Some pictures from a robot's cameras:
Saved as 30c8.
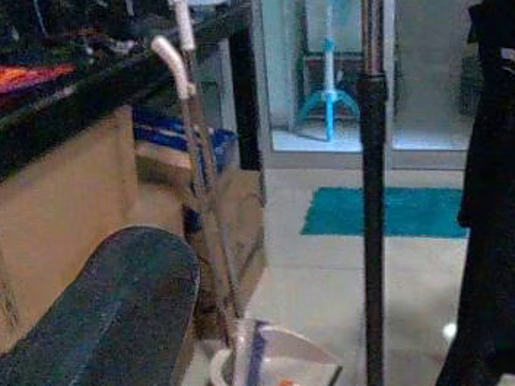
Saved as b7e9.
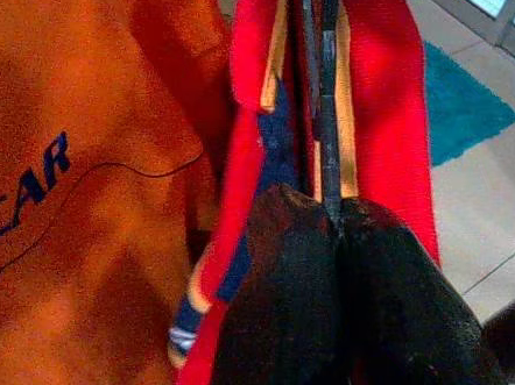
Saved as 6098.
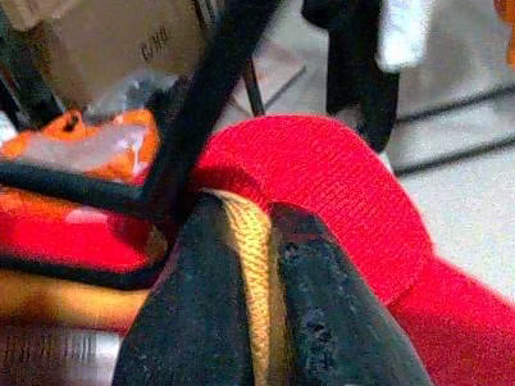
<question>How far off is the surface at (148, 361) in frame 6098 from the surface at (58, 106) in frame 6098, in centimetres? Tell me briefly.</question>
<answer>Approximately 110.5 cm.</answer>
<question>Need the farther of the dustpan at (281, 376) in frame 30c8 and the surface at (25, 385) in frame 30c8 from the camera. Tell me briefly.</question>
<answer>I think the dustpan at (281, 376) in frame 30c8.</answer>
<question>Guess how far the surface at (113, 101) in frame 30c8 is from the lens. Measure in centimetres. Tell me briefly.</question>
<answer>Around 101.1 cm.</answer>
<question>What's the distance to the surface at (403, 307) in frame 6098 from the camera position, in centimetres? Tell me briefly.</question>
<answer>About 11.2 cm.</answer>
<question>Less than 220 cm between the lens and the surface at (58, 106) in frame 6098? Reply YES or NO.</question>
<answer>YES</answer>
